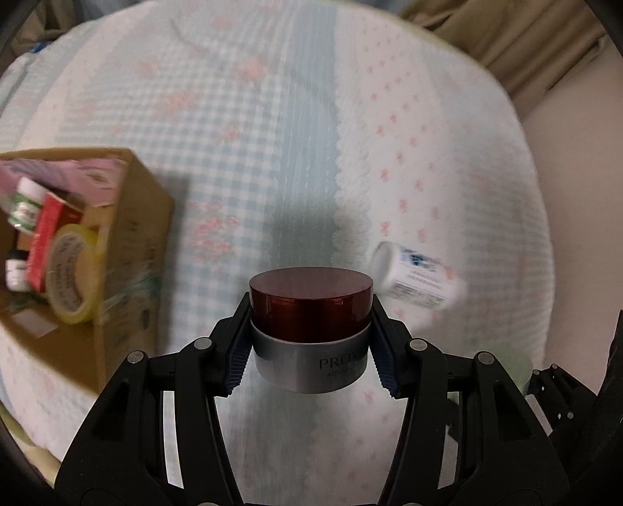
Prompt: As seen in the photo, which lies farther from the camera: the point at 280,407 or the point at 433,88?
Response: The point at 433,88

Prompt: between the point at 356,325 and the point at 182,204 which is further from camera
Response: The point at 182,204

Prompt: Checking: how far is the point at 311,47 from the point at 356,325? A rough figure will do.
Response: Approx. 40 cm

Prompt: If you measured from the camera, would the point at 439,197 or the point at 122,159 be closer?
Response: The point at 122,159

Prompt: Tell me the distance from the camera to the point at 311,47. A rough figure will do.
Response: Approx. 29 cm

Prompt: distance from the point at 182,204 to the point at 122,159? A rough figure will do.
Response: Approx. 11 cm

